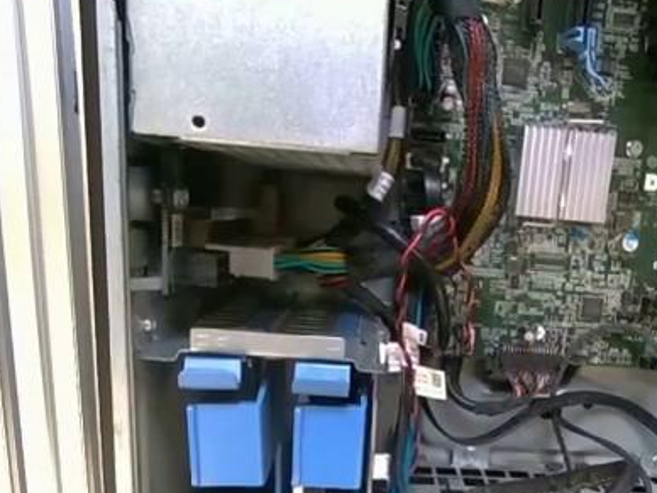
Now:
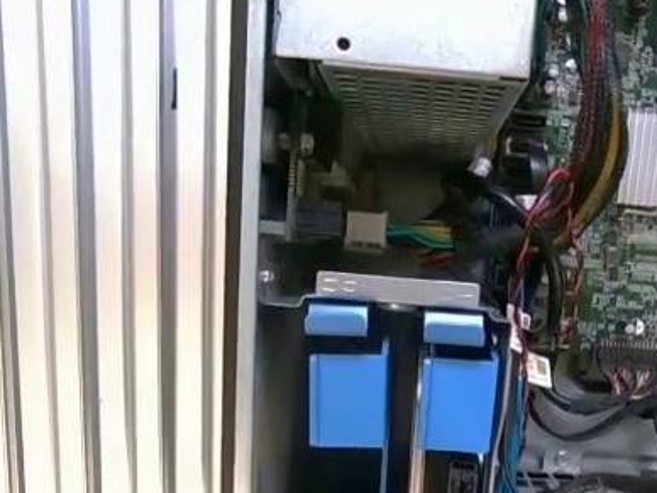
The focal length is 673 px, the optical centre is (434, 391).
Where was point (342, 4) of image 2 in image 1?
[194, 83]
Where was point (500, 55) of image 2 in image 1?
[349, 132]
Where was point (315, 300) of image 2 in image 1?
[190, 354]
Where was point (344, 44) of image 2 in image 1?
[199, 122]
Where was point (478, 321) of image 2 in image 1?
[344, 371]
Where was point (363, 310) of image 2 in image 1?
[236, 364]
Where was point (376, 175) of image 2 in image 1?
[281, 188]
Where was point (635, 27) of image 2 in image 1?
[534, 42]
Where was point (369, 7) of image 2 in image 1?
[222, 87]
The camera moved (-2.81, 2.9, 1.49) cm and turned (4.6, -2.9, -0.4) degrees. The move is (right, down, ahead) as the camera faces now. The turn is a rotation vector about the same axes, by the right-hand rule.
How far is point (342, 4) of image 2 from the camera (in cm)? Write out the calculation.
In image 1: (194, 83)
Lens distortion: small
Corrected for the turn = (194, 83) rotated by (-4.6, 2.9, 0.4) degrees = (241, 149)
Parallax in y = 149 - 4 = 145 px
Pixels from centre = 149 - 391 = -242 px
Depth = (focal length × move down - pixels from centre × move ahead) / parallax = (673 × 2.9 - (-242) × 1.49) / 145 = (1951.7 - (-360.58)) / 145 = 2312.28 / 145 = 15.9 cm
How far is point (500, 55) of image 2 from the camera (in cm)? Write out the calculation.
In image 1: (349, 132)
Lens distortion: small
Corrected for the turn = (349, 132) rotated by (-4.6, 2.9, 0.4) degrees = (387, 193)
Parallax in y = 193 - 55 = 138 px
Pixels from centre = 193 - 391 = -198 px
Depth = (focal length × move down - pixels from centre × move ahead) / parallax = (673 × 2.9 - (-198) × 1.49) / 138 = (1951.7 - (-295.02)) / 138 = 2246.72 / 138 = 16.3 cm
